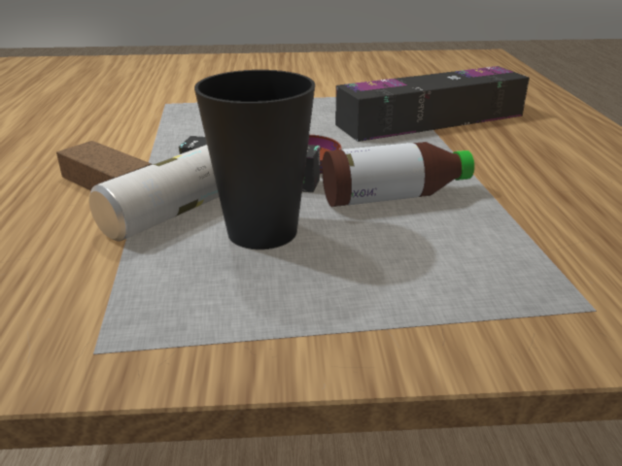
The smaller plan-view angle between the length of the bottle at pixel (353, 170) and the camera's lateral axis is 14 degrees.
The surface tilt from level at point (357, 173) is 59 degrees.
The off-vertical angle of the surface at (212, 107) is 7 degrees.
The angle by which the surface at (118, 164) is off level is 0 degrees.
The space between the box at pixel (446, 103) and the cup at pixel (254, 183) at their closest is 21.0 cm.
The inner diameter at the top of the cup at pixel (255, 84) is 9.1 cm.
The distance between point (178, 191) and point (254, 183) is 9.9 cm.
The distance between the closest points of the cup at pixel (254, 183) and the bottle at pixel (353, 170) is 3.8 cm.
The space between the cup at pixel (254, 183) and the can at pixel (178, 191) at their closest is 3.1 cm.
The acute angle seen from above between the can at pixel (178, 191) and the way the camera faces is 41 degrees.
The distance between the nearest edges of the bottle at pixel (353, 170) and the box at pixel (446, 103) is 13.0 cm.
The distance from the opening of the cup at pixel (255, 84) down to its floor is 13.4 cm.
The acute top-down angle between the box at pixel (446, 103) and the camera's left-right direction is 22 degrees.
